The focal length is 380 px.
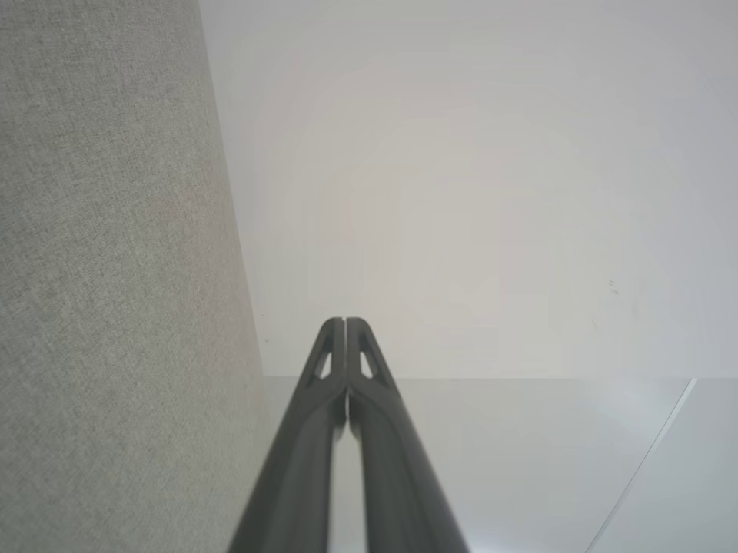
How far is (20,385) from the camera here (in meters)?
0.148

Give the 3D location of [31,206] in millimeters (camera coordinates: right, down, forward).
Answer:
(-145, -30, 151)

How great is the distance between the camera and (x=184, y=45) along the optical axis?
30.5cm

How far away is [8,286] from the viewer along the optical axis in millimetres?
142

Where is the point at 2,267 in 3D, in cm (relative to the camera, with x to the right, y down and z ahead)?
(-14.6, -0.3, 13.9)

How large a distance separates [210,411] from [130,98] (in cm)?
26.5

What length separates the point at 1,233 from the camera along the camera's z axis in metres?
0.138

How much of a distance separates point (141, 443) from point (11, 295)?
0.433 ft

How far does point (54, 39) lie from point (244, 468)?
448 mm

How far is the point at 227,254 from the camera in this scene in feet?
1.333

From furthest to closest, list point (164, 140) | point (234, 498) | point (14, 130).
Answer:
point (234, 498) > point (164, 140) > point (14, 130)

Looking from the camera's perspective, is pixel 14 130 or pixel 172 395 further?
pixel 172 395

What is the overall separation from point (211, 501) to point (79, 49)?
367 mm

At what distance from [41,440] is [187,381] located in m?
0.134

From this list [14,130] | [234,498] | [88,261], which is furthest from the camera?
[234,498]

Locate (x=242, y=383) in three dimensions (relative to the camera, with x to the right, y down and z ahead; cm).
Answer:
(-15.0, 12.7, 44.4)

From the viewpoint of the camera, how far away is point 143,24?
0.773 feet

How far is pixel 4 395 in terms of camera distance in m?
0.142

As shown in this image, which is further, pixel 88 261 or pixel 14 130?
pixel 88 261

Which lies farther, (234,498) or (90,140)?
(234,498)

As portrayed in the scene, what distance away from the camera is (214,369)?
1.147 ft

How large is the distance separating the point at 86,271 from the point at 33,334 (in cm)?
4.1

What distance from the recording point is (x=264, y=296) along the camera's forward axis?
27.79 inches
